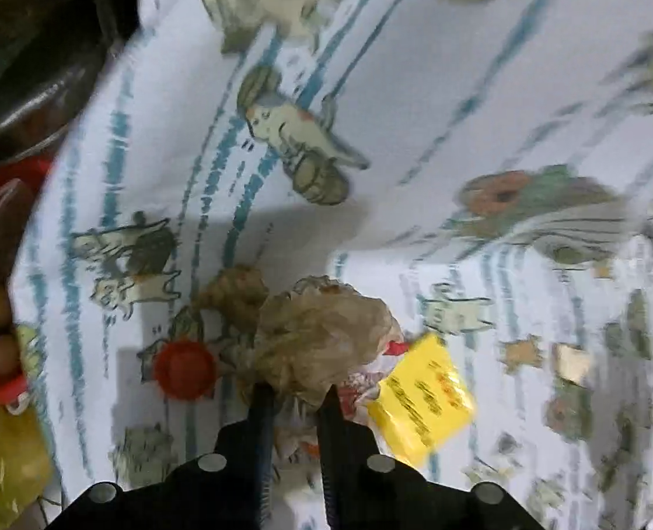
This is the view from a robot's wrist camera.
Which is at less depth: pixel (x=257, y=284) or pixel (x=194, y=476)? pixel (x=194, y=476)
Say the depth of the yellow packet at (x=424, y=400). 178 millimeters
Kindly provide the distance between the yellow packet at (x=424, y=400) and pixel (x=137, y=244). 162 millimeters
